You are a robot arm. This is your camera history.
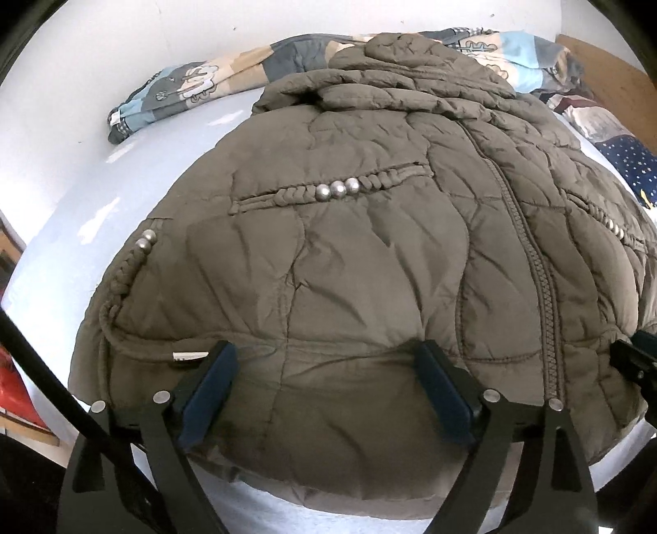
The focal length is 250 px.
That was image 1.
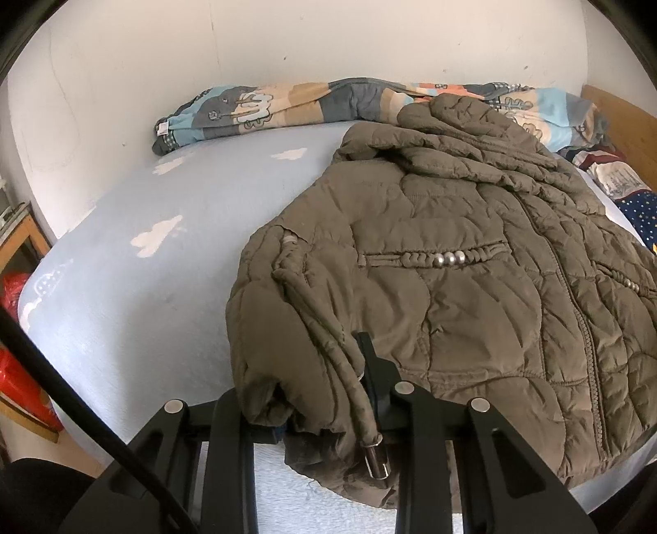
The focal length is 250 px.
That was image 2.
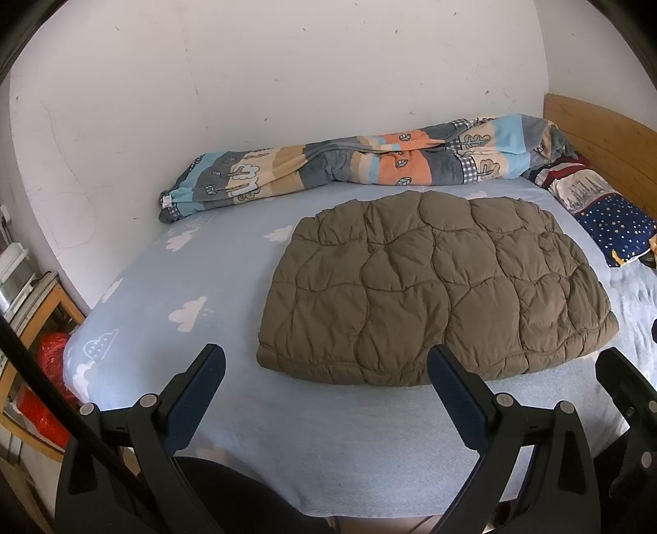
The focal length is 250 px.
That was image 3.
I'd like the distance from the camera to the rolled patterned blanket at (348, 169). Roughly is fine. 796 mm.
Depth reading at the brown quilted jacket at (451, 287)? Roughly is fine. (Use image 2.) 161 mm.
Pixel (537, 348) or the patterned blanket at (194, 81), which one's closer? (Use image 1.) Pixel (537, 348).
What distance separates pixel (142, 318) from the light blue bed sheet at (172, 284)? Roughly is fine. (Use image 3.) 123 mm.
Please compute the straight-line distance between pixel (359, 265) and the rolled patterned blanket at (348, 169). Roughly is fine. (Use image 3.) 568 mm.
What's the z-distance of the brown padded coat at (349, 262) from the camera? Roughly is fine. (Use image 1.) 118 mm.
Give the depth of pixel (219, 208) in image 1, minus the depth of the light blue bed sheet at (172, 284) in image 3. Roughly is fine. -416 mm.
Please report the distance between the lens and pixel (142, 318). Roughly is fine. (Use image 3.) 487 mm.
